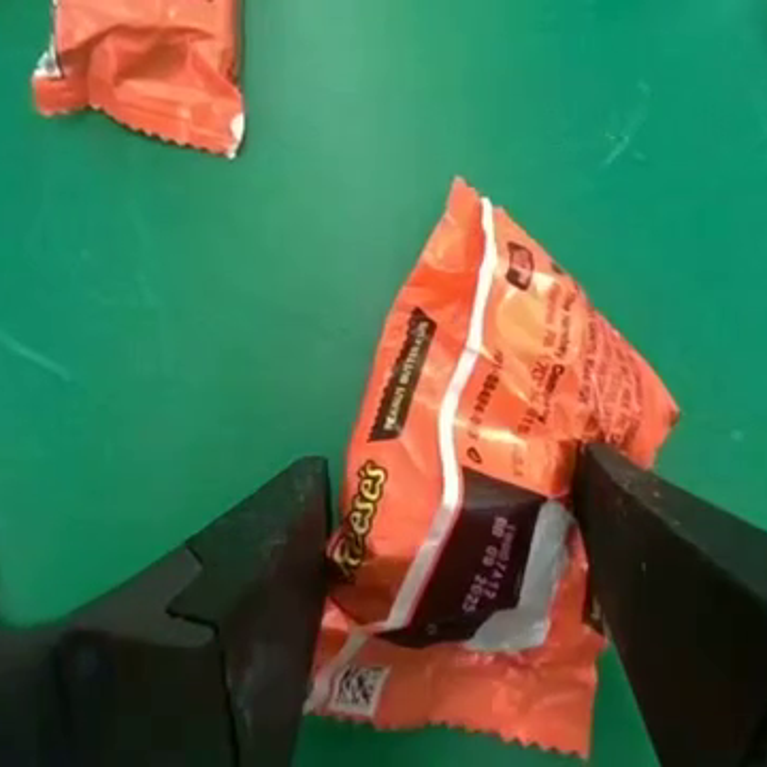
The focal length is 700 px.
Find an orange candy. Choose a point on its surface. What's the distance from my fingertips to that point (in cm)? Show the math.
Where the fingertips would meet: pixel (455, 502), depth ~ 10.9 cm
Orange candy: pixel (495, 457), depth ~ 9.7 cm
Ahead = object depth - fingertip depth = 9.7 - 10.9 = -1.2 cm
Right of the fingertips ~ 0.4 cm
Down from the fingertips ~ -0.8 cm
Distance = sqrt(ahead**2 + right**2 + down**2) = sqrt((-1.2)**2 + 0.4**2 + (-0.8)**2) = 1.5 cm
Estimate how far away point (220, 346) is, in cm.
11.9
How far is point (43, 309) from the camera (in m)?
0.12
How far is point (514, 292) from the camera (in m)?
0.10
